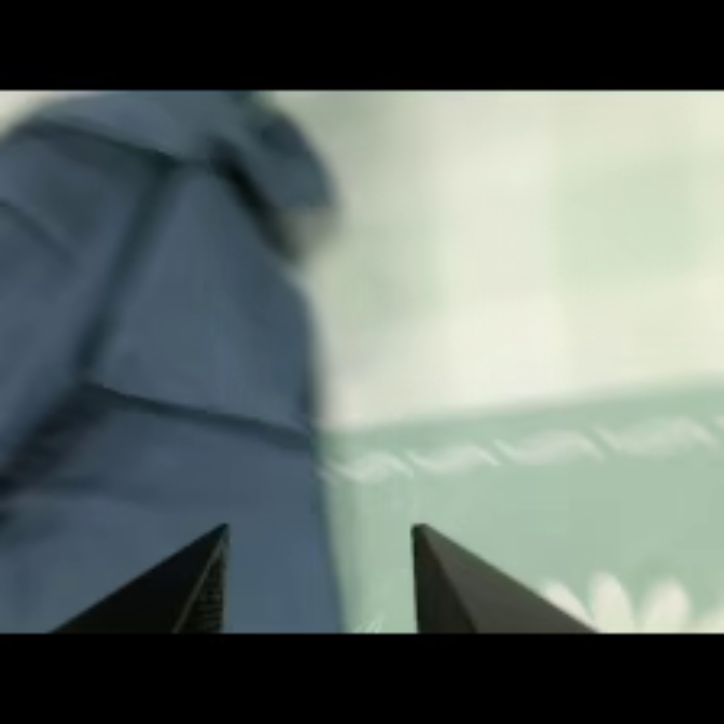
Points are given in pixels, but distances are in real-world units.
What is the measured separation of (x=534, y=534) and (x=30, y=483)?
0.282m

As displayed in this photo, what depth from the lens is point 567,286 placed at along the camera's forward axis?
0.867ft

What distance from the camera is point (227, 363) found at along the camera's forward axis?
342mm

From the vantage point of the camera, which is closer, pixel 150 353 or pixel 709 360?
pixel 709 360

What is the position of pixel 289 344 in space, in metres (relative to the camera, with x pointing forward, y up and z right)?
(0.325, 0.026, -0.011)

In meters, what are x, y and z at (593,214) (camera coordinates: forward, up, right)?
(0.254, 0.064, 0.095)

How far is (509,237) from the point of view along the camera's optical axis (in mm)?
270

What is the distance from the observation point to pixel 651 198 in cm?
24.4

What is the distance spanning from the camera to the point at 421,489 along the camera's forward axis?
313mm

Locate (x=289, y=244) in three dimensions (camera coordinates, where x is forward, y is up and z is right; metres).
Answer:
(0.312, 0.067, -0.011)

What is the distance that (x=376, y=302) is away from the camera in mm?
301

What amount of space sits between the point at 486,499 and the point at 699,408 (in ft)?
0.283

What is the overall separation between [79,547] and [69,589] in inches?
1.18

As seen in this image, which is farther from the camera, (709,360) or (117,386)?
(117,386)

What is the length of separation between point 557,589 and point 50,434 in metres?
0.273

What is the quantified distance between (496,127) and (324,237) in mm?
79

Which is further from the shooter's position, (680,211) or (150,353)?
(150,353)

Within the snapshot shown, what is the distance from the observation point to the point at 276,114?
29.7 cm

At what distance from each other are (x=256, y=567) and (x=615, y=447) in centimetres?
18.3

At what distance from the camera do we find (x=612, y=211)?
25.1 cm

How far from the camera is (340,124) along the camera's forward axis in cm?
28.7
